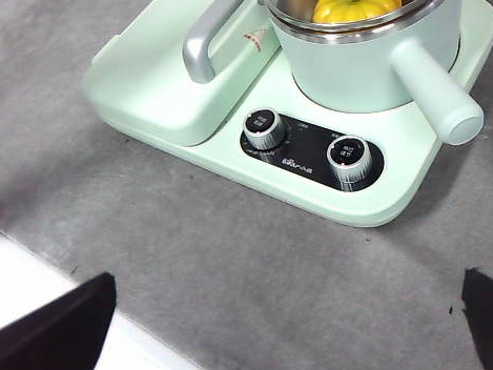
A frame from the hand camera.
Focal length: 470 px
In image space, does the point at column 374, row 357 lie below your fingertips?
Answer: Yes.
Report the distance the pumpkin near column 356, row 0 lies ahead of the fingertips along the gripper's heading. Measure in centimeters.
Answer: 33.6 cm forward.
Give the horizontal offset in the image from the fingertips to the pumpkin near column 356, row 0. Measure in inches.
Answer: From here, 2.3 in to the right.
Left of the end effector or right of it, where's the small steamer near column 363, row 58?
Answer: Right!
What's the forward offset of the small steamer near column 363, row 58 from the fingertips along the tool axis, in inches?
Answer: About 10.1 in along the axis.
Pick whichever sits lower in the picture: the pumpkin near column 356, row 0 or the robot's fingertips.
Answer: The robot's fingertips are lower in the picture.
